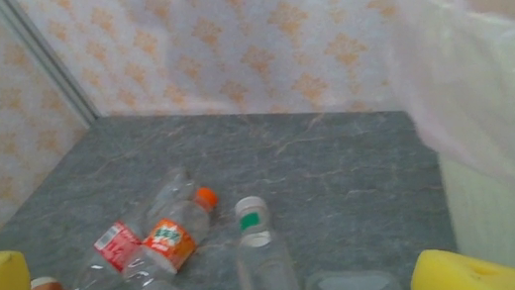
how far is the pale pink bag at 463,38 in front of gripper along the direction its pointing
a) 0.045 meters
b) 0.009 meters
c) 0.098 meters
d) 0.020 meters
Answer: c
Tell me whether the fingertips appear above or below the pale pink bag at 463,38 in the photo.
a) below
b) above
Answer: a
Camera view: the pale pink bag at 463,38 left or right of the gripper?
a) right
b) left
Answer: a
